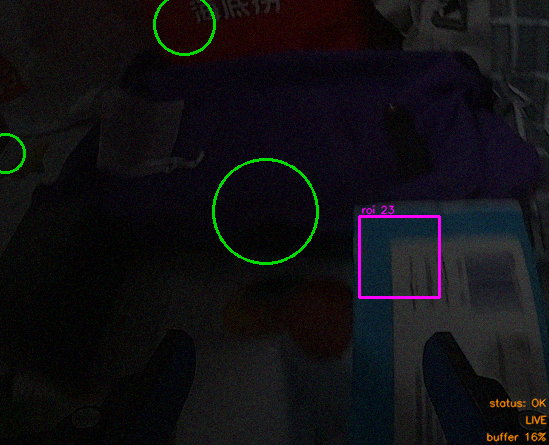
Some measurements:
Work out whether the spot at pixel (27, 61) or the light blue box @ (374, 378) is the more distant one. The spot at pixel (27, 61)
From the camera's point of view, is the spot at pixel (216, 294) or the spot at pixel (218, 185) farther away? The spot at pixel (218, 185)
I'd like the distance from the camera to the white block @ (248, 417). Approx. 15.4 cm
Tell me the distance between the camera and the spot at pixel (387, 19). Approx. 35.0 cm
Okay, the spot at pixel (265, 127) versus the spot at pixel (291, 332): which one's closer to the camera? The spot at pixel (291, 332)
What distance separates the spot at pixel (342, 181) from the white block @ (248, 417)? Approx. 18.4 cm
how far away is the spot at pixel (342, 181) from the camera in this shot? Approx. 29.0 cm
